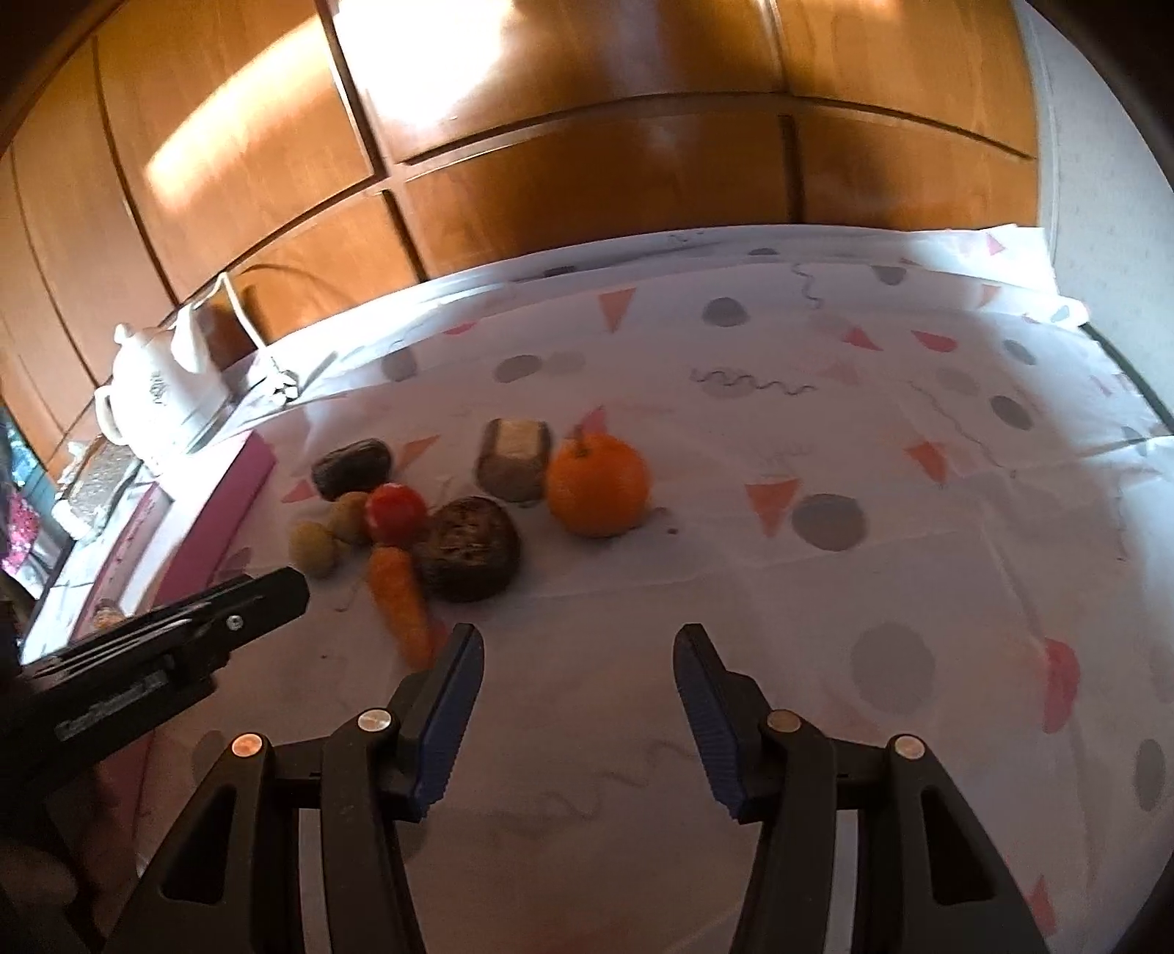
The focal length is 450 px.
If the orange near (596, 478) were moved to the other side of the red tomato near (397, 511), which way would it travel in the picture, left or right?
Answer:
left
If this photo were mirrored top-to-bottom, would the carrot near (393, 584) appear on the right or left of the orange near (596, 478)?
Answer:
left
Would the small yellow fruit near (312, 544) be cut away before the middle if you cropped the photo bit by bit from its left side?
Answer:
yes
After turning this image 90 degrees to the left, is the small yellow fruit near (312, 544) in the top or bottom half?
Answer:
bottom
